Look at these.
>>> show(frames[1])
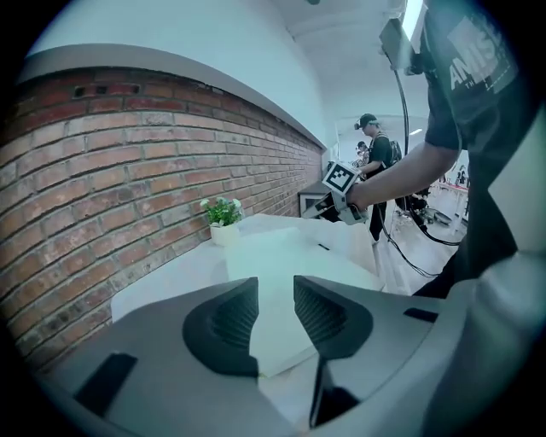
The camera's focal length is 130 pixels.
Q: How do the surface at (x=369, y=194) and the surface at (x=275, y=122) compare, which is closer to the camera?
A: surface at (x=369, y=194)
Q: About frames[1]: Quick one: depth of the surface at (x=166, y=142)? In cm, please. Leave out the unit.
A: 33.2
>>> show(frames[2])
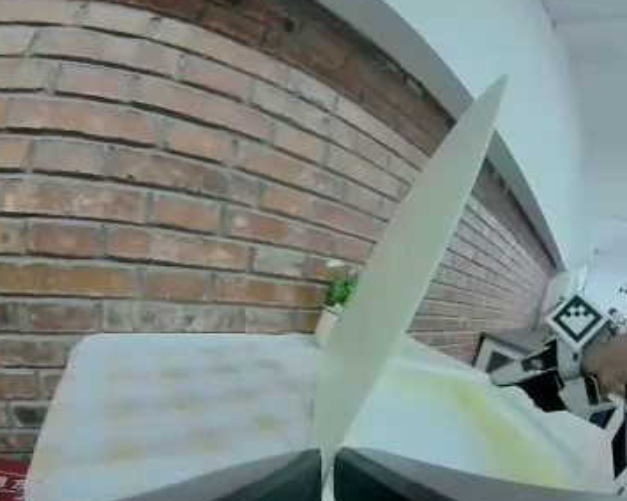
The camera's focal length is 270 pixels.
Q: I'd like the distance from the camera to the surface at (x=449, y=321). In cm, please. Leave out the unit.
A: 96.7
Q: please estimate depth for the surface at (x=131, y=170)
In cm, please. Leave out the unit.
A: 37.5
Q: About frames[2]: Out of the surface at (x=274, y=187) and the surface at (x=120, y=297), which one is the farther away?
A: surface at (x=274, y=187)
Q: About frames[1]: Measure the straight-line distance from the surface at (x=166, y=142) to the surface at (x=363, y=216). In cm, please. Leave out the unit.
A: 66.0
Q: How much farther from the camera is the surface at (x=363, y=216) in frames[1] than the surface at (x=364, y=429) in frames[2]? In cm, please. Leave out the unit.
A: 4.4
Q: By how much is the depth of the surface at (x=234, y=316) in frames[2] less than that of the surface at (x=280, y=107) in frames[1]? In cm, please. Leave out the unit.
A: 21.6
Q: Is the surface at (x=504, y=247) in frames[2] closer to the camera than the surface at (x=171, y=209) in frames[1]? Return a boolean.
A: false
